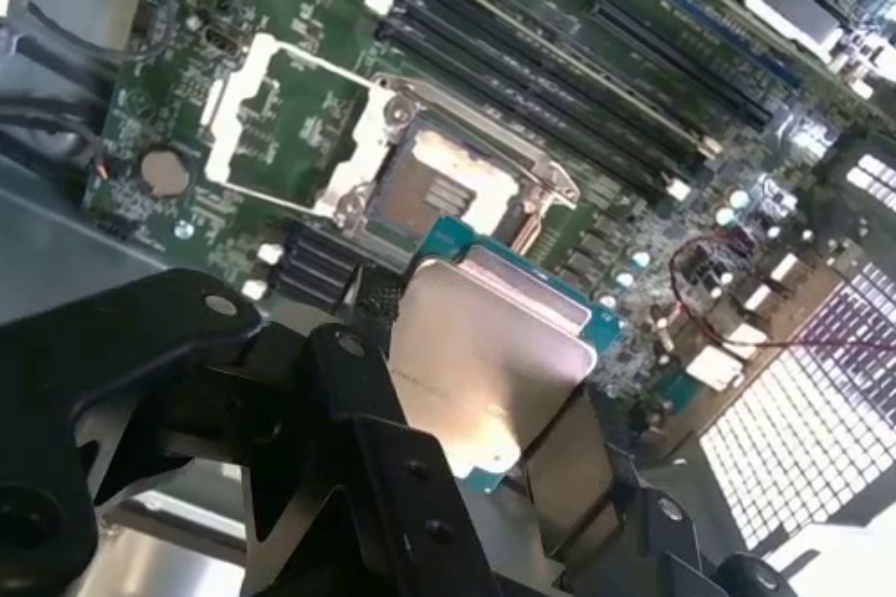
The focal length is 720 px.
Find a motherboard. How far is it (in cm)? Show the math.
Pixel: (601, 110)
Endpoints: (94, 176), (812, 176)
Apparent size = 812 - 94 = 718 px
True size ≈ 32.0 cm
Depth = focal length * true size / apparent size = 720 * 32.0 / 718 = 32.1 cm
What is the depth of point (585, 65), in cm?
28.7
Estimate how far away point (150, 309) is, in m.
0.094
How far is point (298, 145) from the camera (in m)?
0.308
